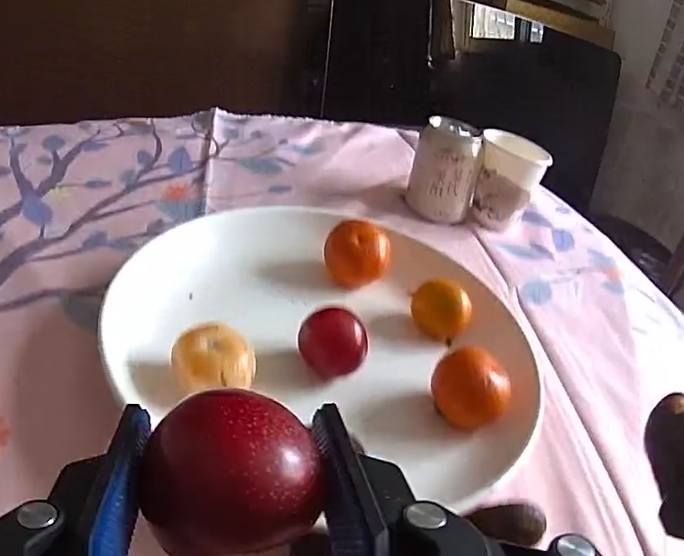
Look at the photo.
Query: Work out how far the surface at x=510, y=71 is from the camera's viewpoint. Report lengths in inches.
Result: 49.0 in.
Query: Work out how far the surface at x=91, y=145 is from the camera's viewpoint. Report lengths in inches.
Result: 18.6 in.
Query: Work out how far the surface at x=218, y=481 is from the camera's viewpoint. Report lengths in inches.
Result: 3.3 in.
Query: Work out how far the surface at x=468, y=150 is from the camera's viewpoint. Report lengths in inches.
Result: 17.8 in.
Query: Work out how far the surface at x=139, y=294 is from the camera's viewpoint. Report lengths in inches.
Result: 11.1 in.
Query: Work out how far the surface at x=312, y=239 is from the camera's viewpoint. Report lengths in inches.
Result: 15.0 in.
